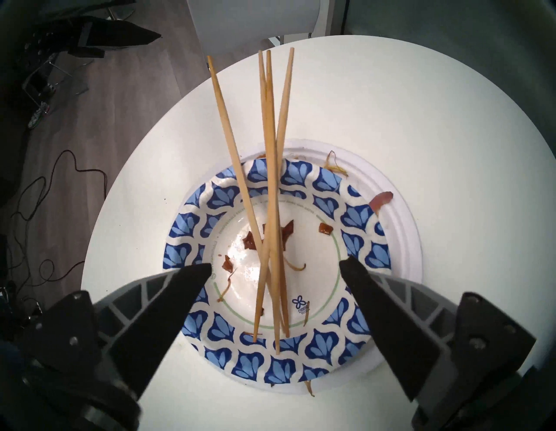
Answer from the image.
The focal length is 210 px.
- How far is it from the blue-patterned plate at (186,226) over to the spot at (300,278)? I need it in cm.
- Approx. 11.4 centimeters
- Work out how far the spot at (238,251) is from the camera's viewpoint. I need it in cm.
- Approx. 20.5 centimeters
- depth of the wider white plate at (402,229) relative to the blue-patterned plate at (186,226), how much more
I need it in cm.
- Approx. 3.9 centimeters
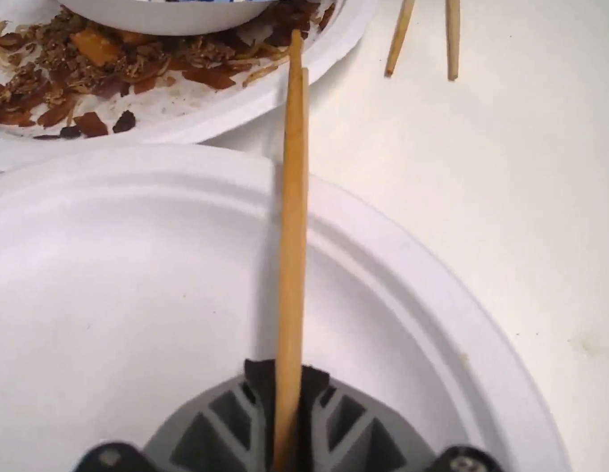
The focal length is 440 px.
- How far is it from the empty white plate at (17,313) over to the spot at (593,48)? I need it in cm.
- Approx. 29.5 centimeters
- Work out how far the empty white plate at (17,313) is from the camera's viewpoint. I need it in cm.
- Approx. 14.4 centimeters
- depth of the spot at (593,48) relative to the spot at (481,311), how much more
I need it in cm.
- Approx. 9.7 centimeters
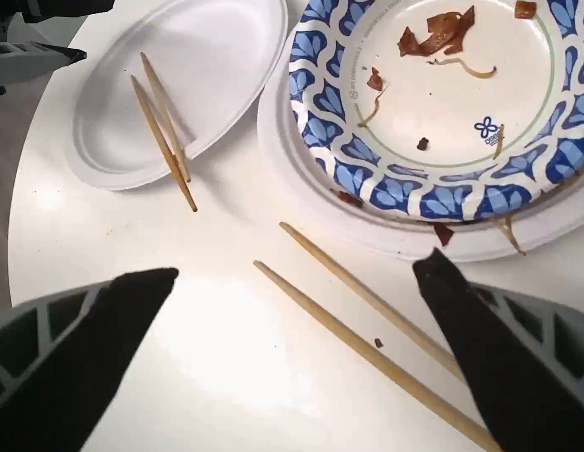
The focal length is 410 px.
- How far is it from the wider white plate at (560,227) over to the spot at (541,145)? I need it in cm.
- Approx. 4.1 centimeters
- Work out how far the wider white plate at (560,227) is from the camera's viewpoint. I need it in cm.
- Approx. 18.4 centimeters
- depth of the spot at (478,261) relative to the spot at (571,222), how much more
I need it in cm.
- Approx. 3.2 centimeters
